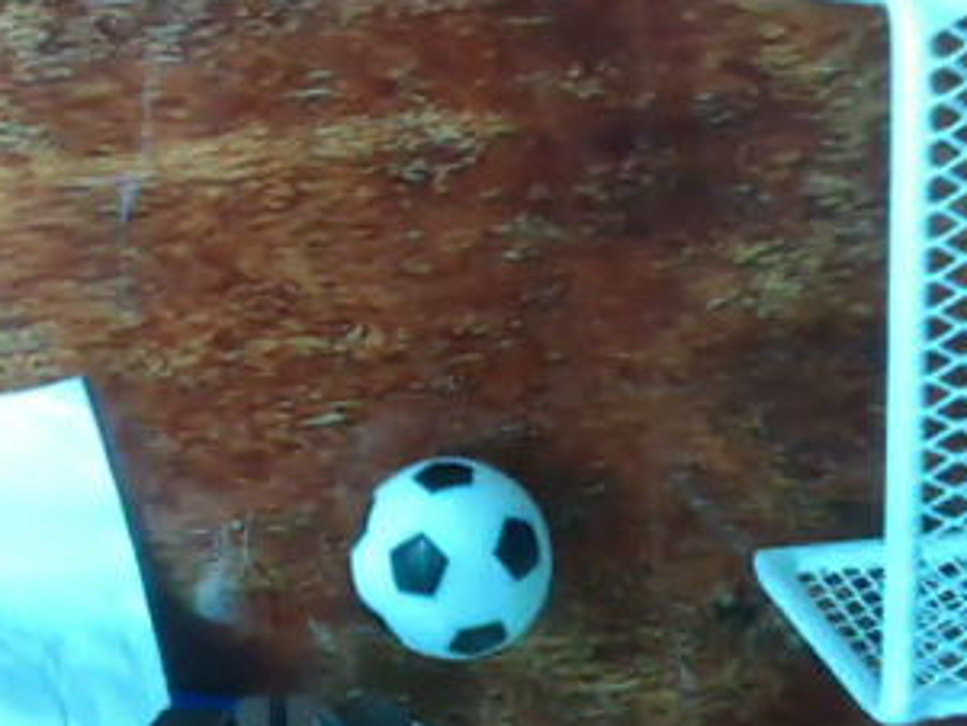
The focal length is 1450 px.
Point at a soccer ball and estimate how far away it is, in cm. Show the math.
Position in the image: (457, 547)
Edge pixels: (382, 485), (525, 628)
Apparent size = √((525 − 382)² + (628 − 485)²) = 202 px
Actual size ≈ 3.5 cm
Distance = focal length × actual size / apparent size = 1450 × 3.5 / 202 = 25.1 cm
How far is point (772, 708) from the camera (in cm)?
29.1
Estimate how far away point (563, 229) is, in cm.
26.6
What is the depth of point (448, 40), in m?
0.257
